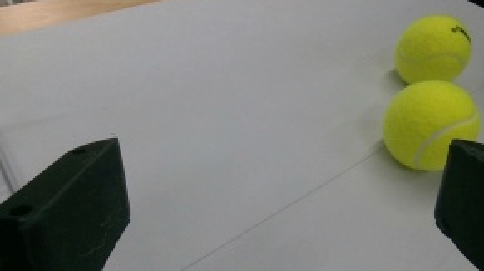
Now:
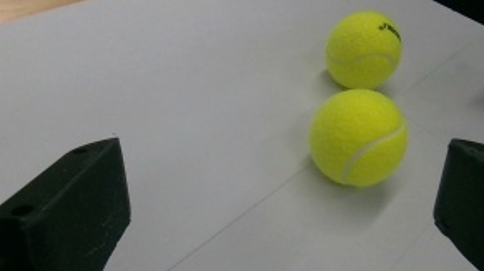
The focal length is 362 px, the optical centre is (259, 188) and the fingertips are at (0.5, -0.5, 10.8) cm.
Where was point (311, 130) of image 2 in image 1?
[387, 116]
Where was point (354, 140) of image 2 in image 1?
[431, 124]
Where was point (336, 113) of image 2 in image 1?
[415, 99]
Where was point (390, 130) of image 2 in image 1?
[465, 117]
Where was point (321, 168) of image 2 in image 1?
[393, 152]
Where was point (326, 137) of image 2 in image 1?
[403, 120]
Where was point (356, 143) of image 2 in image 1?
[433, 127]
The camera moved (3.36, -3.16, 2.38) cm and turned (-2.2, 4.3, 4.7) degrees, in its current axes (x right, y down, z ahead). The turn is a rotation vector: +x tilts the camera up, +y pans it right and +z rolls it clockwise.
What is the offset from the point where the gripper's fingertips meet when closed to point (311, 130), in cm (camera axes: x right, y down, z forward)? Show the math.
Match in image 1: (387, 116)
Lens distortion: small
With the camera's turn undone = (387, 116) rotated by (2.2, -4.3, -4.7) degrees = (351, 94)
Parallax in x = 351 - 311 = 40 px
Pixels from centre = 351 - 259 = 92 px
Depth = (focal length * move right - pixels from centre * move ahead) / parallax = (362 * 3.36 - 92 * 2.38) / 40 = (1216.32 - 218.96) / 40 = 997.36 / 40 = 24.9 cm
Right of the camera = (x - centre x) * depth / focal length = (311 - 259) * 24.9 / 362 = 3.6 cm
Down from the camera = (y - centre y) * depth / focal length = (130 - 188) * 24.9 / 362 = -4.0 cm
From the fingertips = (right, down, depth) - fingertips = (3.6, -4.0, 24.9) - (0.5, -0.5, 10.8) = (3.1, -3.5, 14.1) cm
Between the fingers? no
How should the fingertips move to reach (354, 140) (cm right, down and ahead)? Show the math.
Match in image 1: (431, 124)
Lens distortion: small
With the camera's turn undone = (431, 124) rotated by (2.2, -4.3, -4.7) degrees = (394, 99)
Parallax in y = 99 - 140 = -41 px
Pixels from centre = 99 - 188 = -89 px
Depth = (focal length * move down - pixels from centre * move ahead) / parallax = (362 * (-3.16) - (-89) * 2.38) / (-41) = (-1143.92 - (-211.82)) / (-41) = -932.1 / (-41) = 22.7 cm
Right of the camera = (x - centre x) * depth / focal length = (354 - 259) * 22.7 / 362 = 6.0 cm
Down from the camera = (y - centre y) * depth / focal length = (140 - 188) * 22.7 / 362 = -3.0 cm
From the fingertips = (right, down, depth) - fingertips = (6.0, -3.0, 22.7) - (0.5, -0.5, 10.8) = (5.5, -2.5, 11.9) cm
Between the fingers? no
